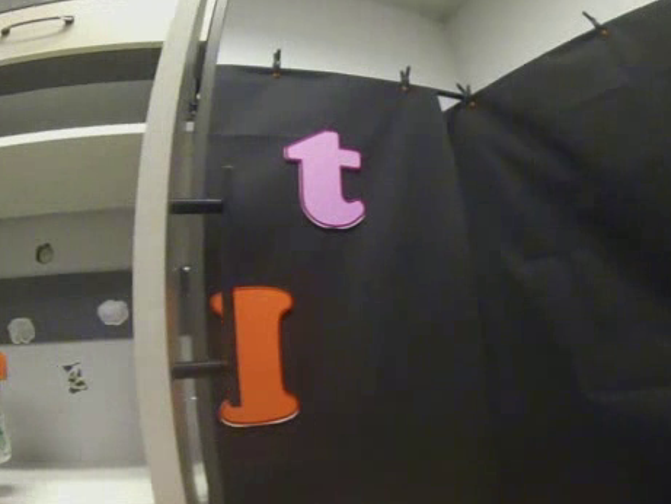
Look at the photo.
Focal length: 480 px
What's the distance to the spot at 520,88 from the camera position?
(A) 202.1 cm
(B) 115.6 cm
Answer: (B)
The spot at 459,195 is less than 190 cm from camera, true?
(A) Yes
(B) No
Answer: (A)
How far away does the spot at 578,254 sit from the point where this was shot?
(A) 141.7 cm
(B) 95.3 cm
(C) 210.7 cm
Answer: (B)
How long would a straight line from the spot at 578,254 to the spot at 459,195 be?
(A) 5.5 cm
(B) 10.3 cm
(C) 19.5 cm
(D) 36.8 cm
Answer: (D)
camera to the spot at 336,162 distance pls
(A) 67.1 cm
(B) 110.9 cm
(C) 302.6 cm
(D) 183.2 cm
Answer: (B)
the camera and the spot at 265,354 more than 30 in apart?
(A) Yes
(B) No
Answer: (A)
